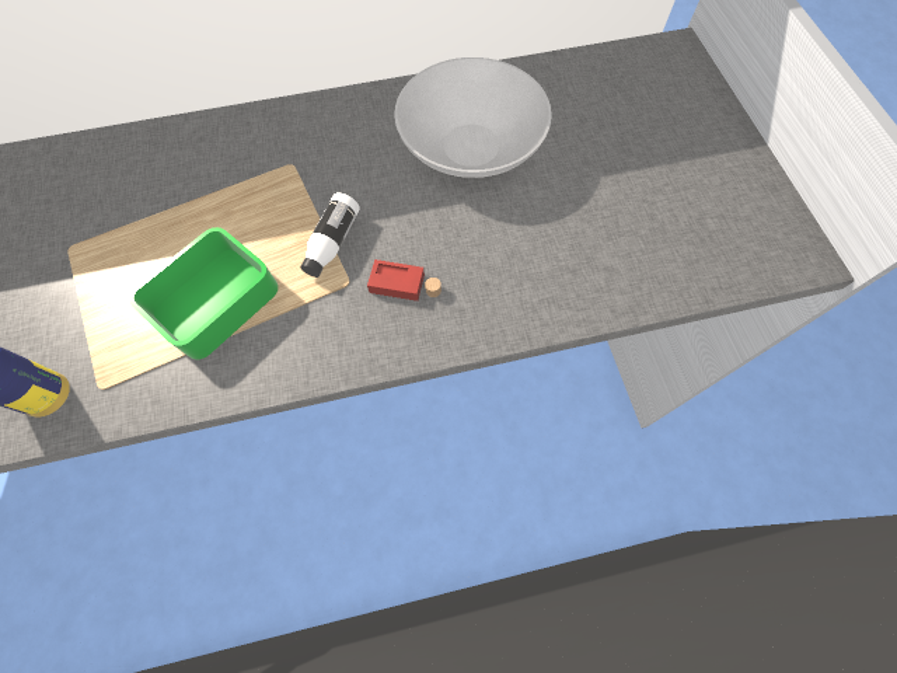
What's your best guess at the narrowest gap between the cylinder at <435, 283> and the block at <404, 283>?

0.7 cm

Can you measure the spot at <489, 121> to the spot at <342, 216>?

32.4 cm

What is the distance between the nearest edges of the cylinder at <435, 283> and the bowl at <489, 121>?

16.2 cm

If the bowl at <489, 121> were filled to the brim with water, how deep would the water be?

7.1 cm

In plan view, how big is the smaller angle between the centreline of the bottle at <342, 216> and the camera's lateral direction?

71 deg

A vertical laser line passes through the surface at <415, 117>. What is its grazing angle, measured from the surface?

46 deg

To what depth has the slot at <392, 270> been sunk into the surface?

0.6 cm

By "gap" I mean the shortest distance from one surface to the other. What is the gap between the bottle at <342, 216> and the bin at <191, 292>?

4.1 cm

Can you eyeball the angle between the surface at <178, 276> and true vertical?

1 deg

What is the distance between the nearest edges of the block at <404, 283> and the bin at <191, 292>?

13.6 cm

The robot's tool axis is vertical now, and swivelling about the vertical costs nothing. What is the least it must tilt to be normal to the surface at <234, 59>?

90 deg

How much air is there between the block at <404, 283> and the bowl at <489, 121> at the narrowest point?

15.1 cm

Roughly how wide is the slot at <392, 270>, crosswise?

1.7 cm

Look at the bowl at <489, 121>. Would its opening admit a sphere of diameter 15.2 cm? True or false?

true

